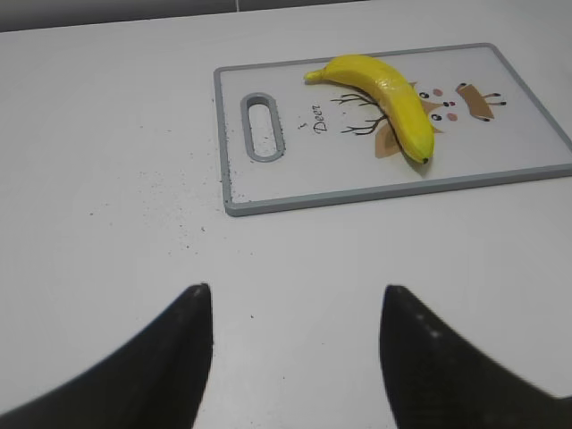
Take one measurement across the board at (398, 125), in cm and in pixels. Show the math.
True span ≈ 35.4 cm
Opposite edges: (219, 142), (547, 111)
Span in the image = √((547 - 219)² + (142 - 111)²) = 329 px
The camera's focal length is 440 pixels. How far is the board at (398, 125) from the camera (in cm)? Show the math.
Distance = focal length · true span / span in the image = 440 · 35.4 / 329 = 47.3 cm
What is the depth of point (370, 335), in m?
0.334
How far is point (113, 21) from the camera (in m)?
0.659
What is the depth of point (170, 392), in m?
0.083
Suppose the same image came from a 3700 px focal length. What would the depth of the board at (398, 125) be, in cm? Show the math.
Distance = focal length · true span / span in the image = 3700 · 35.4 / 329 = 398.1 cm
